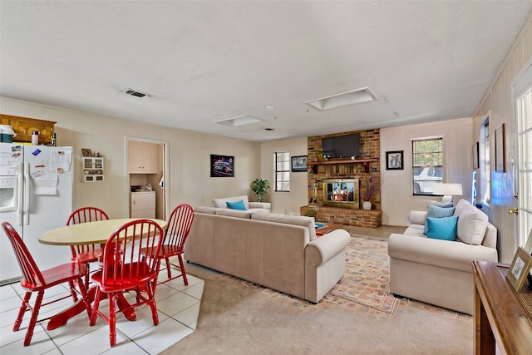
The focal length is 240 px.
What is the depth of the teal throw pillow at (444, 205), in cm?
380.7
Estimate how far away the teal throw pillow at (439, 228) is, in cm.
256.8
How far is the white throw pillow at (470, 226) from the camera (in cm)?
227.9
